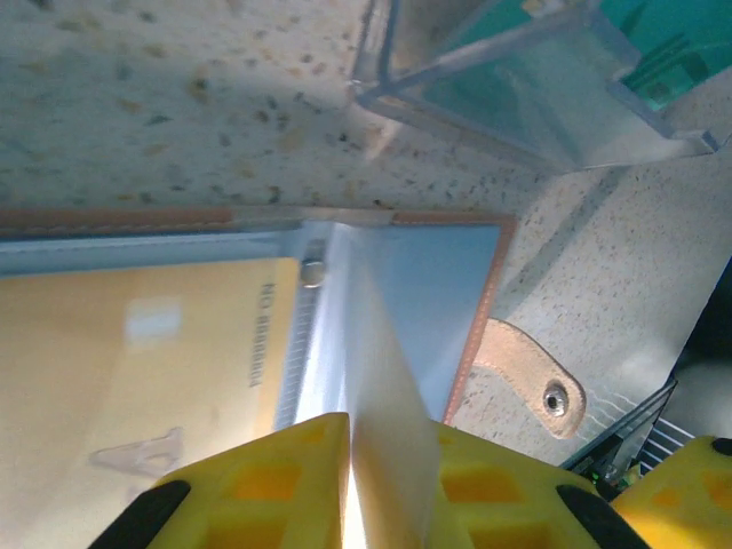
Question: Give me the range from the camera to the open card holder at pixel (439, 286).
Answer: I'd say 141 millimetres.

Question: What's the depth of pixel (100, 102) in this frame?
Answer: Approximately 67 millimetres.

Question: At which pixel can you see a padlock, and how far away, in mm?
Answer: I can't see the padlock here.

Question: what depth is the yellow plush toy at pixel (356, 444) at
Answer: I don't see any yellow plush toy in this image.

